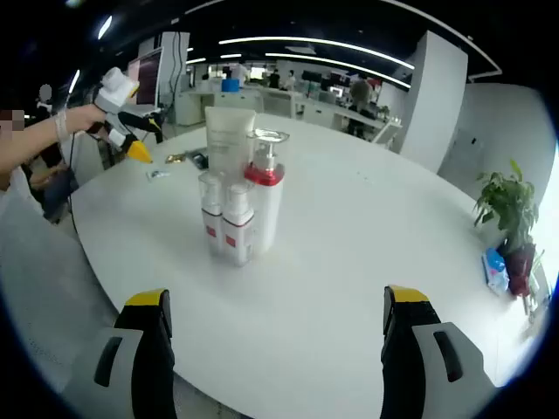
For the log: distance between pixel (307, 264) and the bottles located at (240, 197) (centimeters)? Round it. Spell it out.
Fourteen centimetres
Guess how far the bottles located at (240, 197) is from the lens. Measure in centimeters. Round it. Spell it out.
Eighteen centimetres
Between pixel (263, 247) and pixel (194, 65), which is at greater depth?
Pixel (194, 65)
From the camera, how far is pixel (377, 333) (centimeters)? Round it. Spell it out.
Seventeen centimetres
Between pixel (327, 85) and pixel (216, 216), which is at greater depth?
Pixel (327, 85)
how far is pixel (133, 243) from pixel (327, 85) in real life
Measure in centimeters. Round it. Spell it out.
Five hundred twenty-four centimetres
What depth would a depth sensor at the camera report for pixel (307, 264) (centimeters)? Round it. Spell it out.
Twenty-six centimetres
